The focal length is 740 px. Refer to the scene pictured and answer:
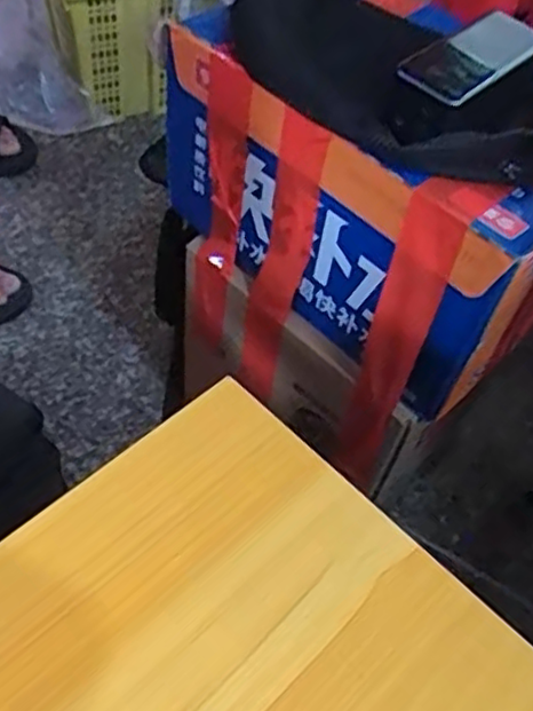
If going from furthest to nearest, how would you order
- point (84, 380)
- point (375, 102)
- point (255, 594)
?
point (84, 380) > point (375, 102) > point (255, 594)

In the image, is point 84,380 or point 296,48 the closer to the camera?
point 296,48

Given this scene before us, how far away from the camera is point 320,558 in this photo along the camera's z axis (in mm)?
292

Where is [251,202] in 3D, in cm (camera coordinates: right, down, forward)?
(-1.3, -13.0, 63.6)

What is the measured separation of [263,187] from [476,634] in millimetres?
427

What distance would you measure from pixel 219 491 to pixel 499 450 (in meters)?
0.737

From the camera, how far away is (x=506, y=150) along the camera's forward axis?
1.699 ft

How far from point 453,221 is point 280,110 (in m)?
0.152

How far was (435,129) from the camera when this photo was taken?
0.505 m

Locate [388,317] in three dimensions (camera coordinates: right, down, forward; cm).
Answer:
(9.5, -2.9, 57.7)

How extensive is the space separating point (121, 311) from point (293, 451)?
2.401ft

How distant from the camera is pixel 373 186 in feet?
1.704

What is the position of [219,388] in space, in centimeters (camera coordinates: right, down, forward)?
(-2.2, 1.5, 33.7)

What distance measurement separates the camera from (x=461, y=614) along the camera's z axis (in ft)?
0.900

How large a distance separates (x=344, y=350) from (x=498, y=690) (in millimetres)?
414

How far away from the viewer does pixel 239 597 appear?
281 millimetres

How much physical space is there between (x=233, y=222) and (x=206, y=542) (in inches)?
16.41

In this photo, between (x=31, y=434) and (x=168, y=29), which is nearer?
(x=31, y=434)

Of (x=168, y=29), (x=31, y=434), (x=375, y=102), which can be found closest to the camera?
(x=31, y=434)

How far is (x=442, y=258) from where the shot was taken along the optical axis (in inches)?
20.03

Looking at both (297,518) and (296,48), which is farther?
(296,48)

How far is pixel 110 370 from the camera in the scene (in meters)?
0.959

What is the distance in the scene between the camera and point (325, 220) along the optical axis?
581 mm
